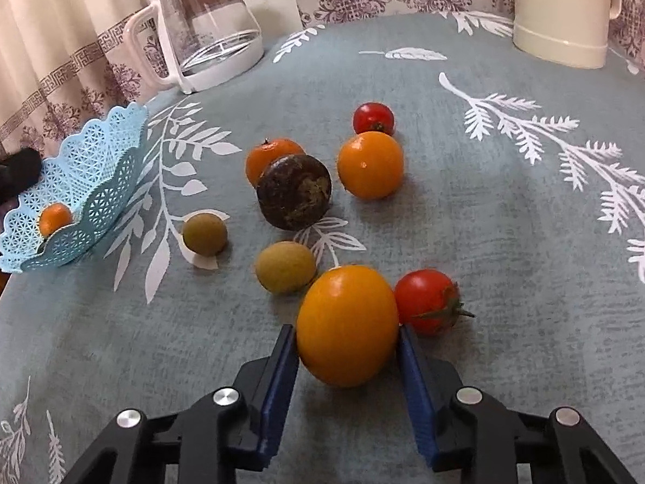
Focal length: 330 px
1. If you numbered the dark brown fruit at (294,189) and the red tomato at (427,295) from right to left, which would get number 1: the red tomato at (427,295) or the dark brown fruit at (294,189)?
the red tomato
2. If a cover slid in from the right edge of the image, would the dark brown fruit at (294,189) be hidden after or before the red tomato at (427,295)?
after
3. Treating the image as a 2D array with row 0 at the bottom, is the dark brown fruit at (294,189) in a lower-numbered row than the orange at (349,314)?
no
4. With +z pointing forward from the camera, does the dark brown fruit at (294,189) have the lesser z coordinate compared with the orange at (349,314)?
no
